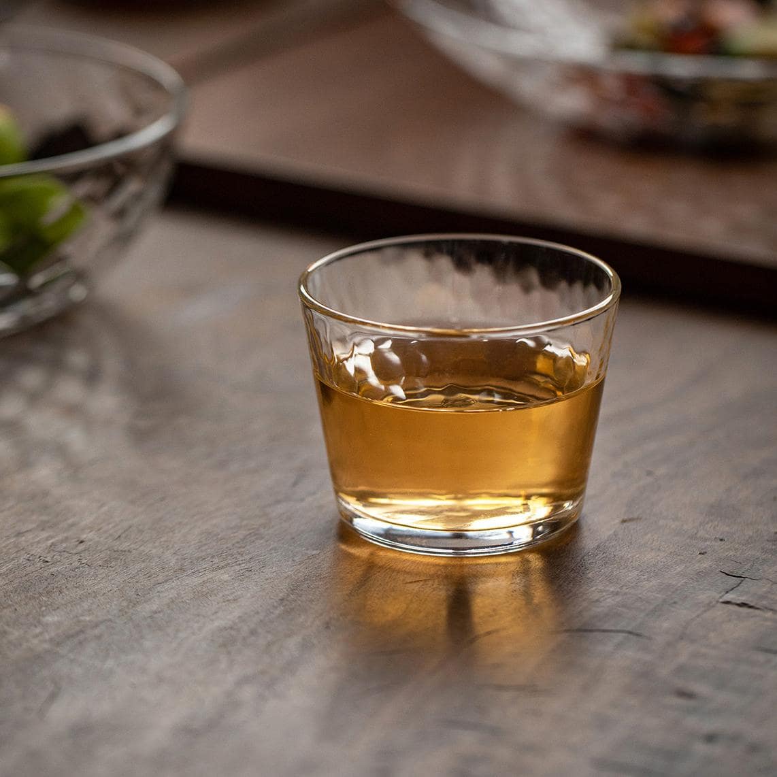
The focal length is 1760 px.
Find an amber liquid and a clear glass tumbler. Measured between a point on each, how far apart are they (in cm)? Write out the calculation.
Amber liquid: pixel (459, 431), depth ≈ 45.4 cm
Clear glass tumbler: pixel (460, 386), depth ≈ 46.8 cm
Difference across the image ≈ 1.2 cm
Depth difference = 46.8 - 45.4 = 1.4 cm
Total distance = √(difference across the image² + depth difference²) = √(1.2² + 1.4²) = 1.8 cm
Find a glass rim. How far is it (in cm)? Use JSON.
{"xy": [458, 330], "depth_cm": 45.1}
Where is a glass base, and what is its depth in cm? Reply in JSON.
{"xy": [458, 539], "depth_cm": 46.7}
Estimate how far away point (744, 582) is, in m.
0.462
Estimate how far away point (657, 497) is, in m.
0.506
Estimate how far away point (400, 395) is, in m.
0.470
